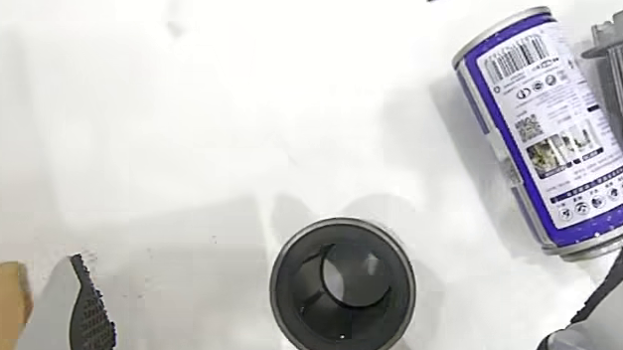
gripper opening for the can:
44 mm
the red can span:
not visible
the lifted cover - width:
not visible
